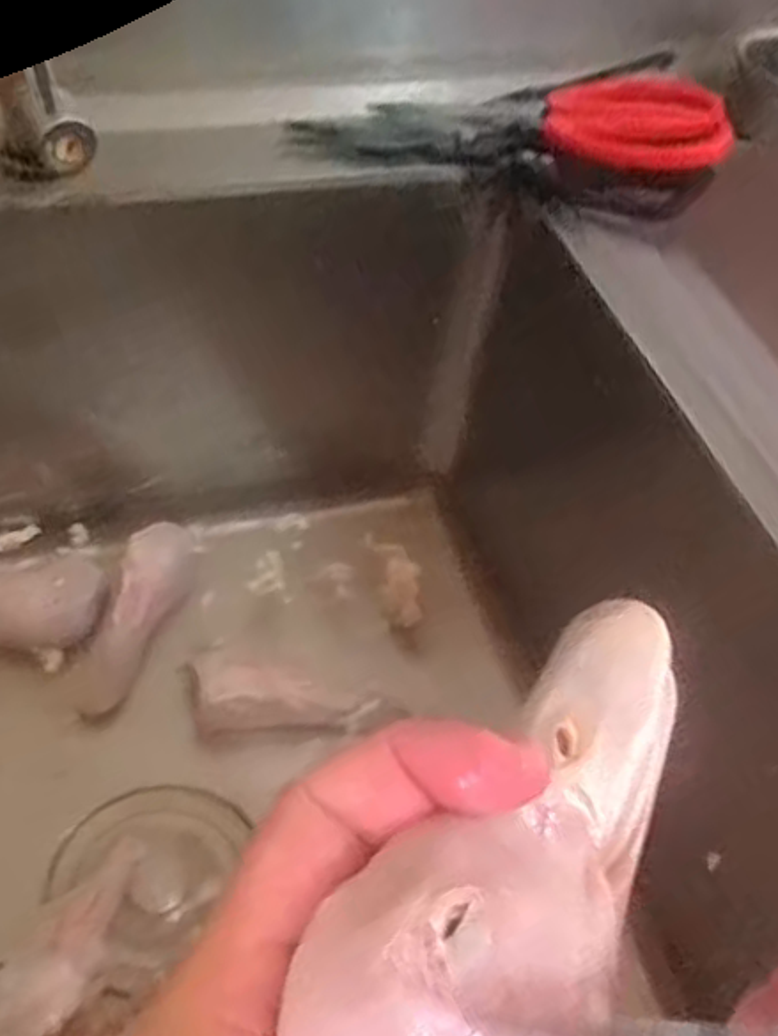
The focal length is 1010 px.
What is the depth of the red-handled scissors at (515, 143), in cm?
53.1
